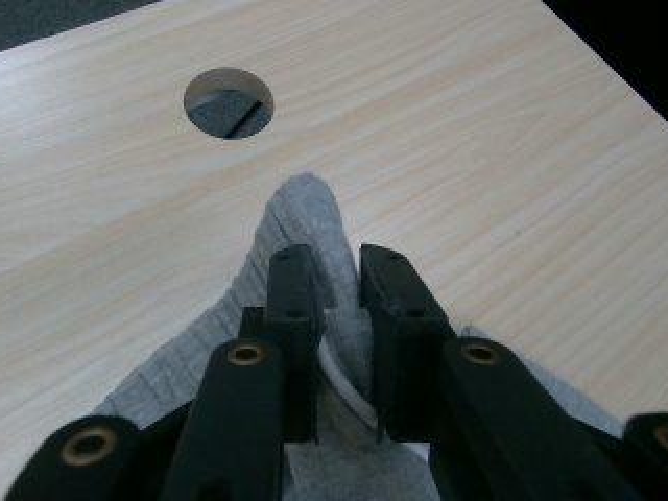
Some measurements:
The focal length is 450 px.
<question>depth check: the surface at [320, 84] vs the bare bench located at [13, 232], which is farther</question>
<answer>surface at [320, 84]</answer>
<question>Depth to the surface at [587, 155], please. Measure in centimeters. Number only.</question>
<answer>29.9</answer>
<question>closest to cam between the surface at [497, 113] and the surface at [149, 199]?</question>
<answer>surface at [149, 199]</answer>
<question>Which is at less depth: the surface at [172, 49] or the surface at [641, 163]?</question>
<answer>surface at [172, 49]</answer>
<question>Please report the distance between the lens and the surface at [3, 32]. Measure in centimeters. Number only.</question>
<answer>98.5</answer>
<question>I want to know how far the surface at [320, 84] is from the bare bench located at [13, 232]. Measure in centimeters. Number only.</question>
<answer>18.2</answer>
